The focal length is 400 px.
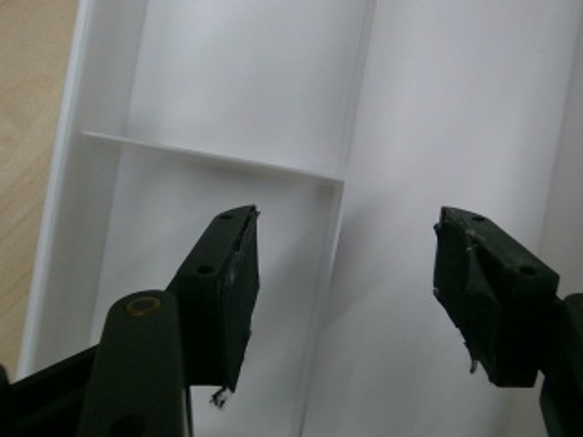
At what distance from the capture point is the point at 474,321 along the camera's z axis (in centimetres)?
8.0

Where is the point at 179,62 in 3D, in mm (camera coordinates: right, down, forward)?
(-39, -55, 142)

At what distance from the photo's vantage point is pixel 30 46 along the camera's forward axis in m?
0.143

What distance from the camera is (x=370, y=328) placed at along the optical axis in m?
0.146

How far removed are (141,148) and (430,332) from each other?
0.410 feet

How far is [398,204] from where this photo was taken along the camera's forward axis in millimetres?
144

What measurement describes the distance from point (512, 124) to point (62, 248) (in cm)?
15.8

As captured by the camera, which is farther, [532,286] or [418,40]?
[418,40]

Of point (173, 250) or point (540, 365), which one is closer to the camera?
point (540, 365)

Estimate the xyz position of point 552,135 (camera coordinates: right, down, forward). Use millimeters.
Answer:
(98, -31, 141)

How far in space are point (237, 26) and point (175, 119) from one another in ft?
0.128

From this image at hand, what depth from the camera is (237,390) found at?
0.148 m

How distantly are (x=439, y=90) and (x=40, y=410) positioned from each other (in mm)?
144

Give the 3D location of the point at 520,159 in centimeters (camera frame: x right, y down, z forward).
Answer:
(8.5, -2.2, 14.2)

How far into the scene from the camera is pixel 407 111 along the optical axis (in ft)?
0.467

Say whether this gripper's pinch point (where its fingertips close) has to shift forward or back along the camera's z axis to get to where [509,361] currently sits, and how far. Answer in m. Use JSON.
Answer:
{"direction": "back", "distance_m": 0.040}

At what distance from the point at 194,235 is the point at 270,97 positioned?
57 mm

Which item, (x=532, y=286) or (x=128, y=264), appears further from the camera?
(x=128, y=264)

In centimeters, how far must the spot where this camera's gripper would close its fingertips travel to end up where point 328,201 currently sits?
3.5

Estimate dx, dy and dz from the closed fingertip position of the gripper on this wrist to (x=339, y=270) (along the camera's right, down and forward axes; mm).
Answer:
(1, 12, 33)

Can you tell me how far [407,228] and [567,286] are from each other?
0.057 meters

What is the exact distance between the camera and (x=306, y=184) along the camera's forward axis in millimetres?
144

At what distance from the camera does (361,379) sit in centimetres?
14.7

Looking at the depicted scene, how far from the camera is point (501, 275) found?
0.239ft

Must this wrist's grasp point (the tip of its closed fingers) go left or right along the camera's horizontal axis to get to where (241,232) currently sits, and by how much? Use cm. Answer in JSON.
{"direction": "left", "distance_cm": 2.8}
